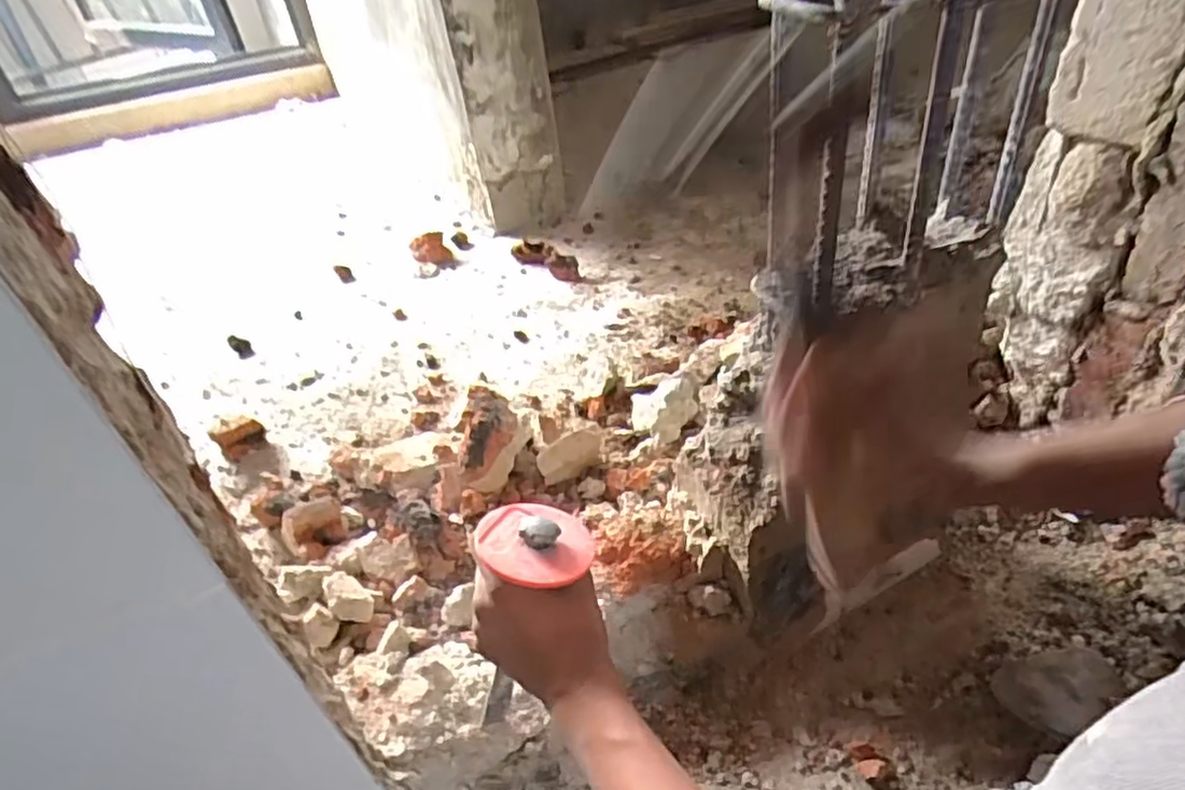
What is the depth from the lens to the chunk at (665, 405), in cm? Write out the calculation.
Edges: (666, 377), (666, 445)
True size across the line of sight ≈ 8.1 cm
Apparent size = 445 − 377 = 68 px
Focal length ≈ 720 px
Distance = focal length × true size ÷ apparent size = 720 × 8.1 ÷ 68 = 85.8 cm
